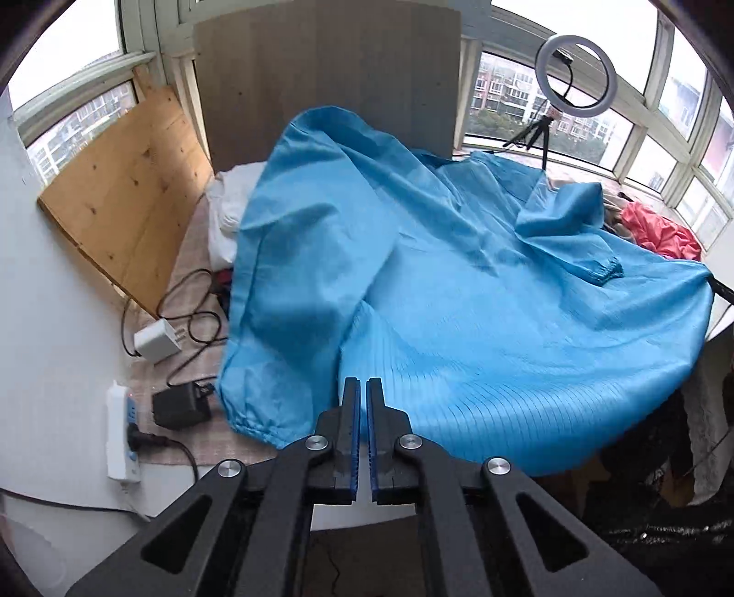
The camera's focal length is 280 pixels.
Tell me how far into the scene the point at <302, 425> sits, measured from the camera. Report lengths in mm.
266
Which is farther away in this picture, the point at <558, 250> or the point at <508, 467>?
point at <558, 250>
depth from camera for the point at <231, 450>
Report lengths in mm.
245
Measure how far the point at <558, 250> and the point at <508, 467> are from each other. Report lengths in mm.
460
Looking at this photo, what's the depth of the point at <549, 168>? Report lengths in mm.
629
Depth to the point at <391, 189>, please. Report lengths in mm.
416
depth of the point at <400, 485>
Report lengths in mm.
65
